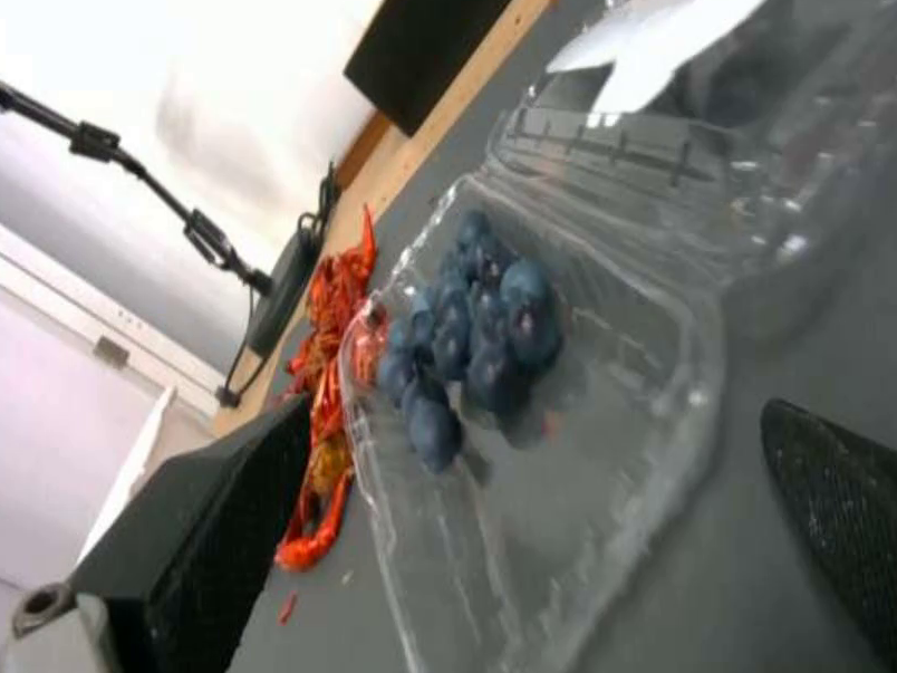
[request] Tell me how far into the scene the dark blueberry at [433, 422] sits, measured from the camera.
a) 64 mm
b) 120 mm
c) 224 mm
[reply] c
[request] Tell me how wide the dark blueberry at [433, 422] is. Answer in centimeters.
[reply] 2.1 cm
